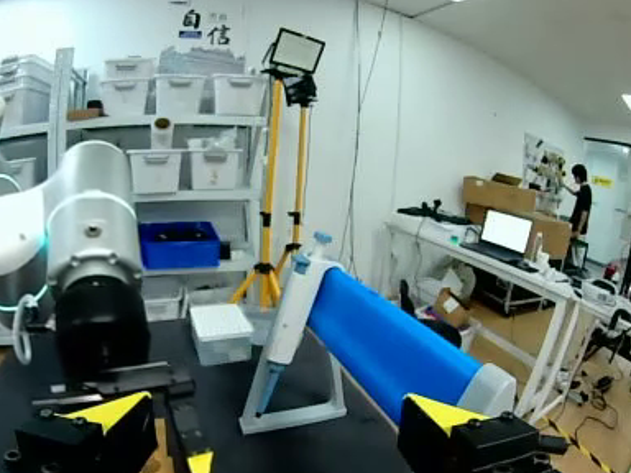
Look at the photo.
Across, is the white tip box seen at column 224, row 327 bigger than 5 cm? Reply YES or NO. YES
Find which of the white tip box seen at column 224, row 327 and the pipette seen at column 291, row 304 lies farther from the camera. the white tip box
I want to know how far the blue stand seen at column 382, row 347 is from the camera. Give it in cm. 25.0 cm
